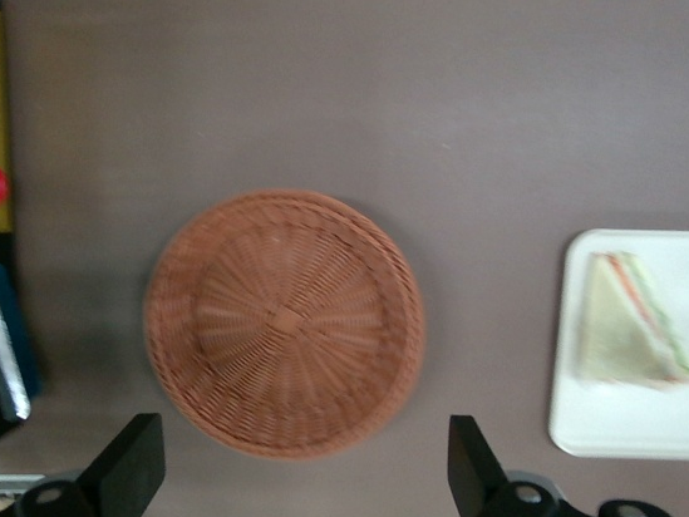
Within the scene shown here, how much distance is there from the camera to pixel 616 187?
1.728 feet

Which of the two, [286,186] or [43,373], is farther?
[43,373]

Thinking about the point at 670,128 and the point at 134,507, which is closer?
the point at 134,507

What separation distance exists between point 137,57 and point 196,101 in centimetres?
7.8

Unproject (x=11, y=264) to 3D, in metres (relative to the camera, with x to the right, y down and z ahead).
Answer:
(-0.382, 0.007, 0.556)

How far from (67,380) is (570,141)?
644 millimetres

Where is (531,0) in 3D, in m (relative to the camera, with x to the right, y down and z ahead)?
(0.193, -0.266, 0.504)

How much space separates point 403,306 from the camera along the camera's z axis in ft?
1.640

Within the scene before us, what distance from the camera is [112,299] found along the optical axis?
56.8cm

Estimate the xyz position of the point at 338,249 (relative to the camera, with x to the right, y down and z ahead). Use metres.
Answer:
(-0.007, -0.010, 0.531)

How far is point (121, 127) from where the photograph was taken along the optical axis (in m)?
0.538

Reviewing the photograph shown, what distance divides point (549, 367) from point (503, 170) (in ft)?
0.765

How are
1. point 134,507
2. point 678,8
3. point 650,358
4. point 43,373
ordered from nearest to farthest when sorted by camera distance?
point 134,507 < point 678,8 < point 650,358 < point 43,373

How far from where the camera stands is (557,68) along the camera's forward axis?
1.678 feet

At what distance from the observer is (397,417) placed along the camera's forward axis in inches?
22.69

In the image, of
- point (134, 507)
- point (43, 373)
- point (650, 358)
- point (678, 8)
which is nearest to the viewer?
point (134, 507)

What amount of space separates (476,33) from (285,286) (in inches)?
13.26

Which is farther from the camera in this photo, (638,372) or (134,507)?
(638,372)

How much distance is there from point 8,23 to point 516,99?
55.1cm

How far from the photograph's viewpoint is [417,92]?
0.521m

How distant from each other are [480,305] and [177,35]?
0.443 meters

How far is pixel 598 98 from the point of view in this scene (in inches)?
20.25

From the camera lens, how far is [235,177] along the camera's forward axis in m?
0.541
